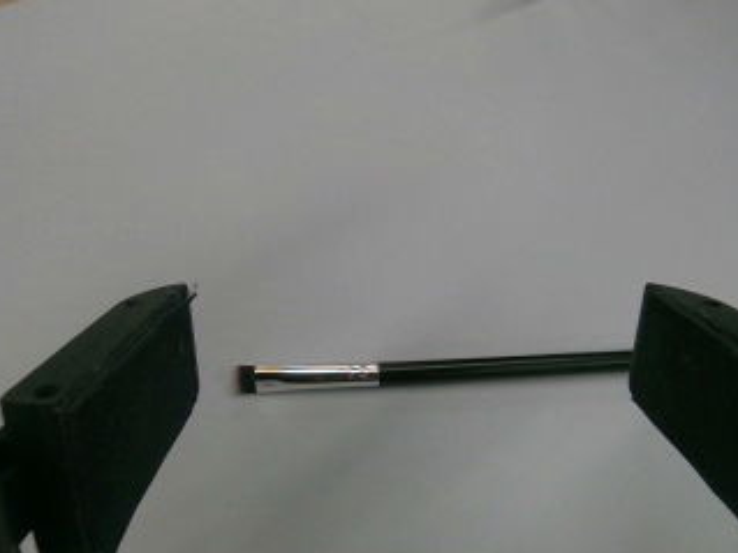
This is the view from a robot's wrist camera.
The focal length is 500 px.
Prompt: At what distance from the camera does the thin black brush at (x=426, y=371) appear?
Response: 16.9 cm

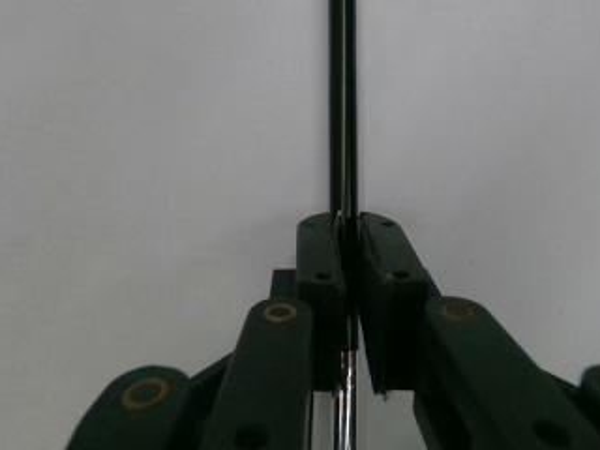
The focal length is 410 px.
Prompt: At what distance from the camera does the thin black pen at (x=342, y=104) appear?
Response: 11.1 cm

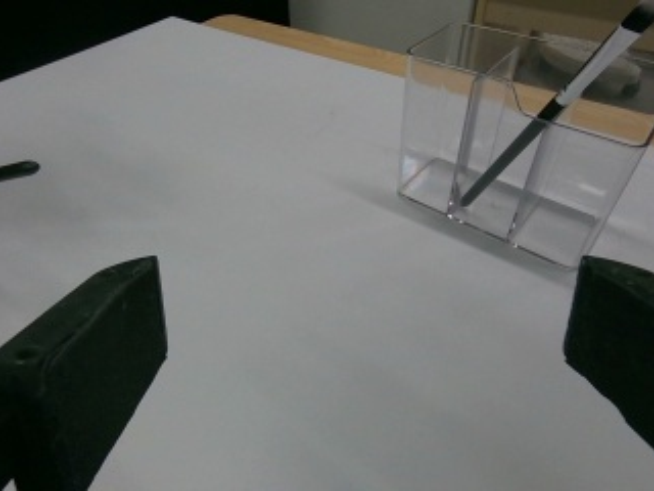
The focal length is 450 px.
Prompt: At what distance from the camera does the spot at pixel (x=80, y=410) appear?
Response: 6.3 cm

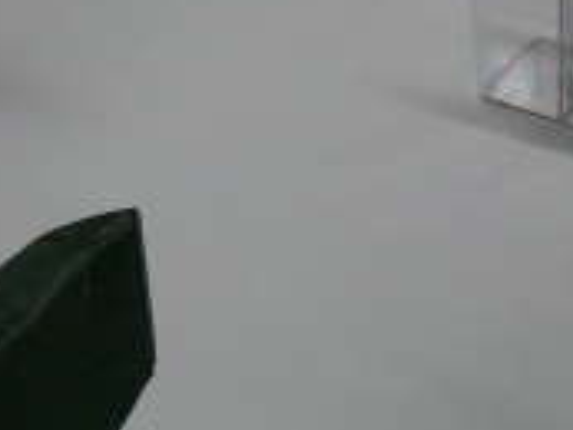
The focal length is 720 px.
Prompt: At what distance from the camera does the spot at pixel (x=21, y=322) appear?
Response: 7.0 cm

